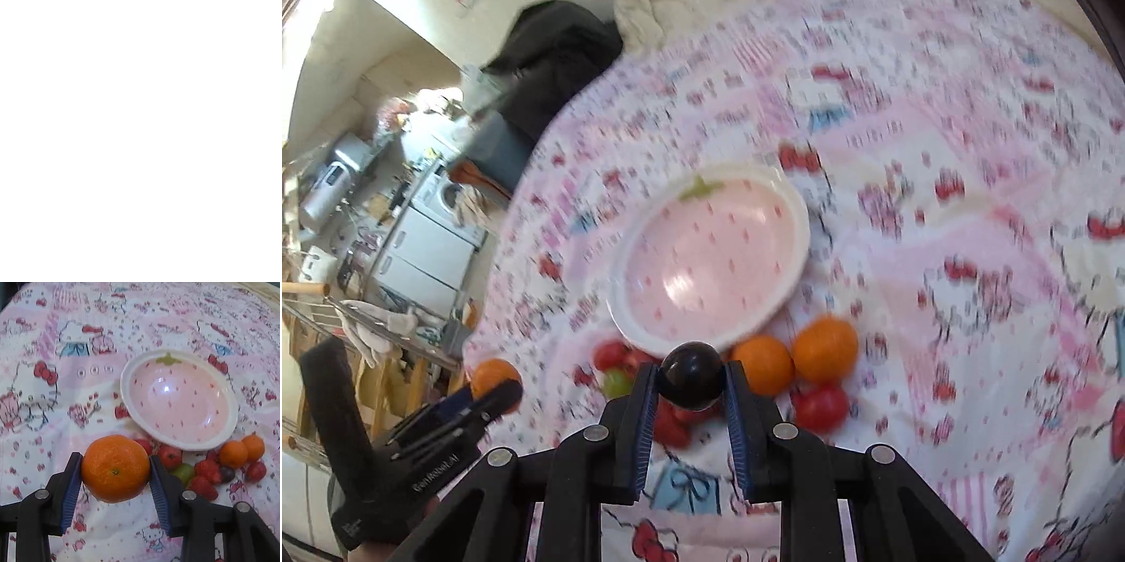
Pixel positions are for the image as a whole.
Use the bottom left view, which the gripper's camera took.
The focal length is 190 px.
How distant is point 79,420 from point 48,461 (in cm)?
7.4

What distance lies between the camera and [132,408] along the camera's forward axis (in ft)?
0.827

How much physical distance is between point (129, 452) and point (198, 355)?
30.9 centimetres

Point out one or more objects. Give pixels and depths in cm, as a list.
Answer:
- pink cartoon-cat patterned sheet (40,386): 24.5 cm

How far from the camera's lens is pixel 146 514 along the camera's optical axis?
0.196 m

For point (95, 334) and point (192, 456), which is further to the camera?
point (95, 334)

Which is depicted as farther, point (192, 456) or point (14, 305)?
point (14, 305)

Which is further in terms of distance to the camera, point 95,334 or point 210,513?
point 95,334

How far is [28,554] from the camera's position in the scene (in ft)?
0.137

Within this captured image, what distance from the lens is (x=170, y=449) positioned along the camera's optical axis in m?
0.220

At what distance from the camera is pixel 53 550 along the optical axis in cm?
15.3

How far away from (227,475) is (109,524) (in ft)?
0.522

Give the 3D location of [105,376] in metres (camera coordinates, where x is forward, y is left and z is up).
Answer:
(0.285, 0.053, 0.071)

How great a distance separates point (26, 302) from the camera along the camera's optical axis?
30.6 centimetres

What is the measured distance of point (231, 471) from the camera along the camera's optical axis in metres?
0.229

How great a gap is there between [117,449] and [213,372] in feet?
0.946

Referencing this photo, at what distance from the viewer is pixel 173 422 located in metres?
0.280

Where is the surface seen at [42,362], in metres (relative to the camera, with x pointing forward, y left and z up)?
(0.257, 0.152, 0.094)
